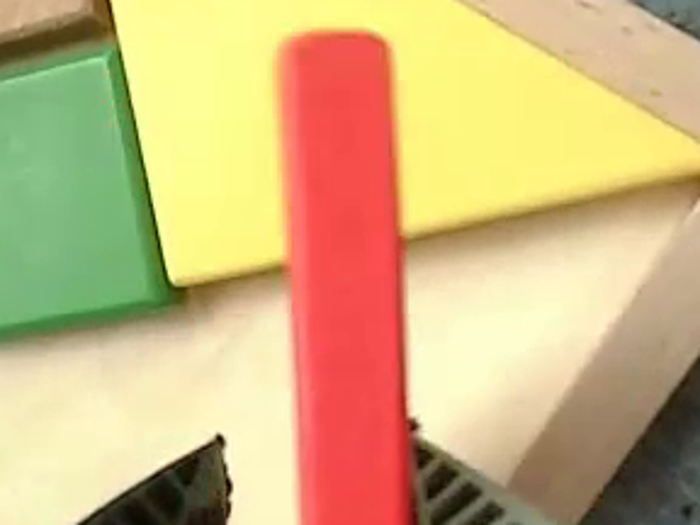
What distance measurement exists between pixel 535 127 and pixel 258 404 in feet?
0.169

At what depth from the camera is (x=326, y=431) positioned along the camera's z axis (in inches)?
3.67

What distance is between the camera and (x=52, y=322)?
0.146m

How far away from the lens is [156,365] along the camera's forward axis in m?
0.151

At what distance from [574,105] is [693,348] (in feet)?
0.103

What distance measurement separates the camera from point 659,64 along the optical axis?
0.130 m

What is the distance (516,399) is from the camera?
0.458 ft

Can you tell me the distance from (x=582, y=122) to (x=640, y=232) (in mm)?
15

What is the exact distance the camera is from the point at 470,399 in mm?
141

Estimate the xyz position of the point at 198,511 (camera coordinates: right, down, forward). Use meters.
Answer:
(-0.016, 0.026, 0.112)

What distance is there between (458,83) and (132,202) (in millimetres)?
44

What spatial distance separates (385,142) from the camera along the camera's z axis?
0.302 feet

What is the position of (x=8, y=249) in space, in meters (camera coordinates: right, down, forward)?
(-0.046, -0.002, 0.147)

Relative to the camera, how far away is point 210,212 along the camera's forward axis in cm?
14.1

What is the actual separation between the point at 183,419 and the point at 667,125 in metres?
0.073

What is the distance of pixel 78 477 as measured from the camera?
154 millimetres

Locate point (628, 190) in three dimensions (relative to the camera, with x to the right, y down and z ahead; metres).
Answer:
(0.033, -0.008, 0.132)
